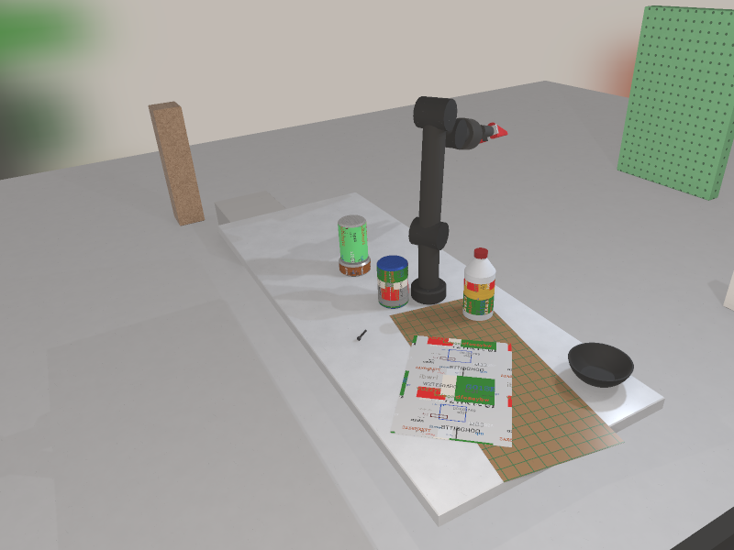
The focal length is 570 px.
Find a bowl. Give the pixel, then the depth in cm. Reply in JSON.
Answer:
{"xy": [600, 364], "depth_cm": 113.1}

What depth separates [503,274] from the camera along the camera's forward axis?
9.245 ft

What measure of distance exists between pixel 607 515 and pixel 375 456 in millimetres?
701

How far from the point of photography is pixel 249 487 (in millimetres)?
1763

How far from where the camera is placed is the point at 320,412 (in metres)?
2.036

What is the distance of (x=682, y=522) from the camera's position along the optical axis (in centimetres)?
158.0

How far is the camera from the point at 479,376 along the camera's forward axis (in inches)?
44.42

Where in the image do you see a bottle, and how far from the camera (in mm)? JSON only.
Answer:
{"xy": [479, 287], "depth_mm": 1252}

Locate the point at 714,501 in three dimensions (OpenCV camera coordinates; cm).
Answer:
(99.7, 65.2, 163.3)

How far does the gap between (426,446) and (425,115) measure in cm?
65.9

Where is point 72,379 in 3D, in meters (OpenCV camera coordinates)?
(-1.176, 0.419, 2.268)

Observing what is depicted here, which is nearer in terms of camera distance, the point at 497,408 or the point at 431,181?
the point at 497,408

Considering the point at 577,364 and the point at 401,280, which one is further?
the point at 401,280

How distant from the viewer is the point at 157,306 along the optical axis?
107.13 inches

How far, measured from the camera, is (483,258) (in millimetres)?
1238

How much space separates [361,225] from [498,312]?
40.3cm

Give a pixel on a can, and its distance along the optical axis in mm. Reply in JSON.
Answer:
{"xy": [393, 281], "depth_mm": 1317}

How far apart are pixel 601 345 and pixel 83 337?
7.288 feet

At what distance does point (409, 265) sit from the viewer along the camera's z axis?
1.541m

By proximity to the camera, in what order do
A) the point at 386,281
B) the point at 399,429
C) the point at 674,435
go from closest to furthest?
1. the point at 399,429
2. the point at 386,281
3. the point at 674,435
